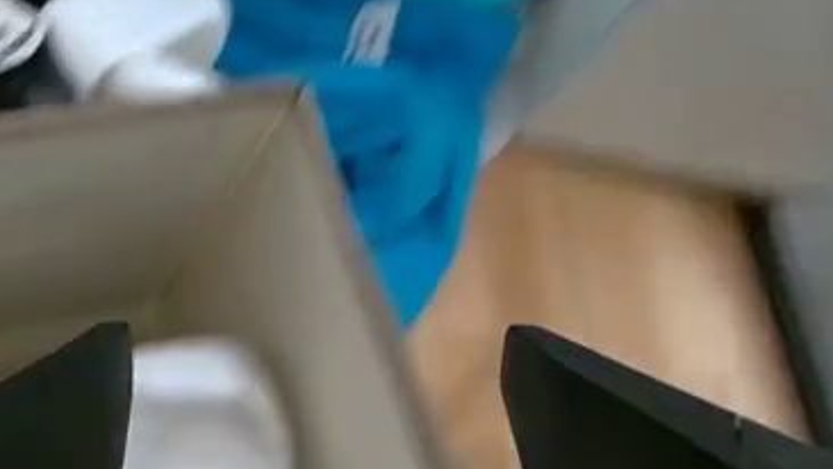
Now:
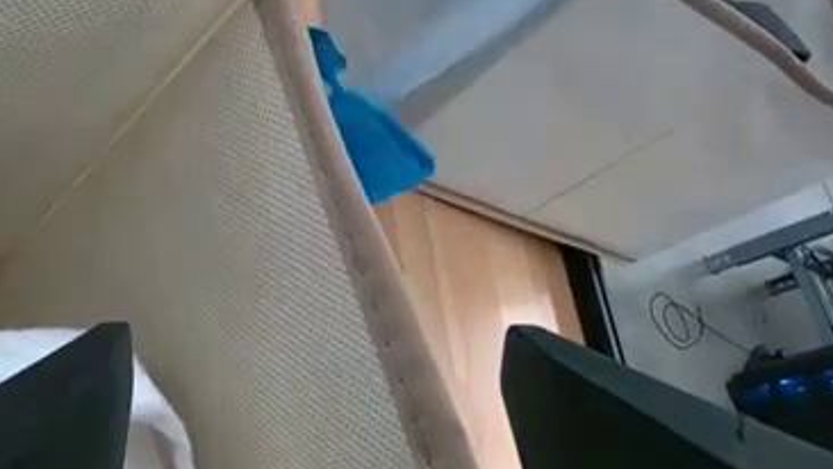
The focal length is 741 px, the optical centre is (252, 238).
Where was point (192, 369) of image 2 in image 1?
[291, 360]
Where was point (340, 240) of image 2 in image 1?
[355, 279]
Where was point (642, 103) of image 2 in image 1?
[782, 53]
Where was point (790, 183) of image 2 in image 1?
out of view
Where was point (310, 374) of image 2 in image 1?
[350, 367]
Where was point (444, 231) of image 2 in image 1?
[591, 194]
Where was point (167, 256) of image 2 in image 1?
[269, 280]
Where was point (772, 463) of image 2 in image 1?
on the gripper
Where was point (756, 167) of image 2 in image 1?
out of view
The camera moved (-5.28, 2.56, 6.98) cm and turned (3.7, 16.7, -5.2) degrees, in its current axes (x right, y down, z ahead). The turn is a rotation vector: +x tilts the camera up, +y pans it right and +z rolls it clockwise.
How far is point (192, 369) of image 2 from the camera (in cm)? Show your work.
Match in image 1: (291, 360)
Lens distortion: small
Without the rotation = (291, 360) rotated by (-3.7, -16.7, 5.2) degrees = (57, 408)
Parallax in x = 57 − 192 = -135 px
Pixels from centre = 57 − 252 = -195 px
Depth = (focal length × move right − pixels from centre × move ahead) ÷ parallax = (741 × (-5.28) − (-195) × 6.98) ÷ (-135) = (-3912.48 − (-1361.1)) ÷ (-135) = -2551.38 ÷ (-135) = 18.9 cm
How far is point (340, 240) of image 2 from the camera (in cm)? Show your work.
Match in image 1: (355, 279)
Lens distortion: small
Without the rotation = (355, 279) rotated by (-3.7, -16.7, 5.2) degrees = (131, 327)
Parallax in x = 131 − 340 = -209 px
Pixels from centre = 131 − 252 = -121 px
Depth = (focal length × move right − pixels from centre × move ahead) ÷ parallax = (741 × (-5.28) − (-121) × 6.98) ÷ (-209) = (-3912.48 − (-844.58)) ÷ (-209) = -3067.9 ÷ (-209) = 14.7 cm
